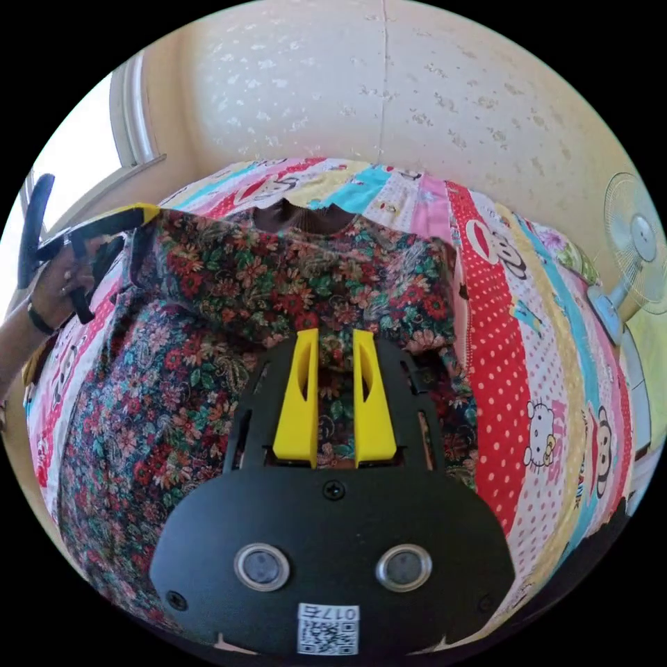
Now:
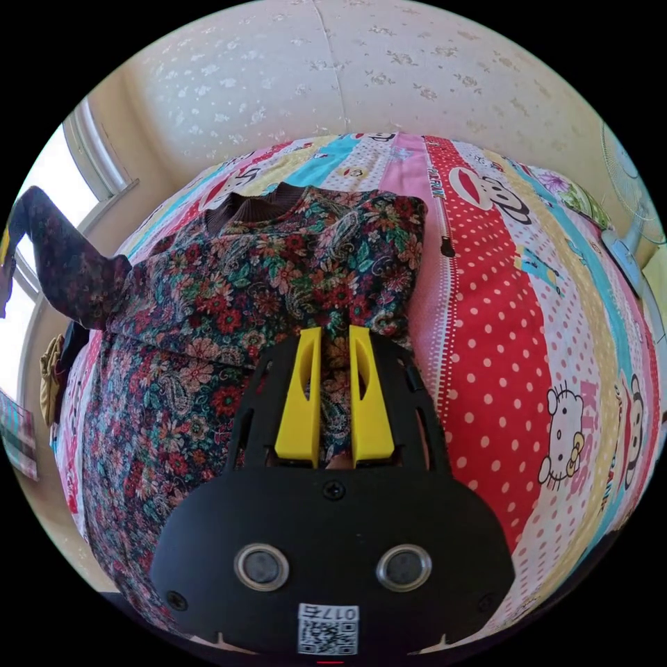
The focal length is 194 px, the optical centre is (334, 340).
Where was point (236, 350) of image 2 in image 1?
hidden
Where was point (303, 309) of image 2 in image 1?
[360, 320]
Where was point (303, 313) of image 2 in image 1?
[359, 324]
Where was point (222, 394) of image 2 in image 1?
hidden
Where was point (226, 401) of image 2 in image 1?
hidden
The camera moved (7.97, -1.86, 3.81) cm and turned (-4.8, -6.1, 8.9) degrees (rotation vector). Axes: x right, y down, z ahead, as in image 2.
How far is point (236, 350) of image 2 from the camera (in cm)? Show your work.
Match in image 1: hidden, so can't triangulate
Depth ≈ 15.9 cm
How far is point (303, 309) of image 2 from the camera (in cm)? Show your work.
Match in image 1: (360, 320)
Lens distortion: small
Without the rotation = (360, 320) rotated by (4.8, 6.1, -8.9) degrees = (377, 297)
Shift in x = 377 - 303 = 74 px
Pixels from centre = 377 - 334 = 43 px
Depth = (focal length · move right - pixels from centre · move ahead) / shift = (194 · 7.97 - 43 · 3.81) / 74 = (1546.18 - 163.83) / 74 = 1382.35 / 74 = 18.7 cm
